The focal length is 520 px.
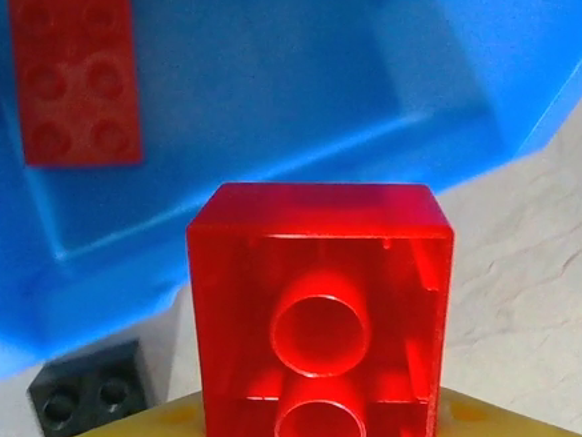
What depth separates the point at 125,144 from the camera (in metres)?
0.16

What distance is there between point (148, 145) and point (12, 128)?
1.59 inches

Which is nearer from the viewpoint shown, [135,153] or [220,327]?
[220,327]

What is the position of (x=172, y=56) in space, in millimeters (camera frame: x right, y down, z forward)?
(-39, -53, 174)

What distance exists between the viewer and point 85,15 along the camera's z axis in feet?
0.49

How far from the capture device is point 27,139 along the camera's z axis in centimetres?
15.0

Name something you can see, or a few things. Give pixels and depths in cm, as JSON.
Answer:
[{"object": "blue tray", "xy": [524, 17], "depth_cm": 12.3}, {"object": "red lego", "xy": [318, 337], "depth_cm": 6.6}]

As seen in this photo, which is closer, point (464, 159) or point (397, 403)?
point (397, 403)

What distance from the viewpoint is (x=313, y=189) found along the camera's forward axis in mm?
76

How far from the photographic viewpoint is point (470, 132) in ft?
0.45

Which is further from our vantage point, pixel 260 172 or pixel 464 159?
pixel 260 172

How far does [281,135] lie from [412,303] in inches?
4.96

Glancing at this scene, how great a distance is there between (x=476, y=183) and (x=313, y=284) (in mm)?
157

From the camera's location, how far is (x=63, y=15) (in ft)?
0.49

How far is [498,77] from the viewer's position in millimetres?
137

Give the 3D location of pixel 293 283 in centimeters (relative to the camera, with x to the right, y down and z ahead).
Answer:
(0.0, 0.8, 6.5)

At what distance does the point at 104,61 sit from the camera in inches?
6.02
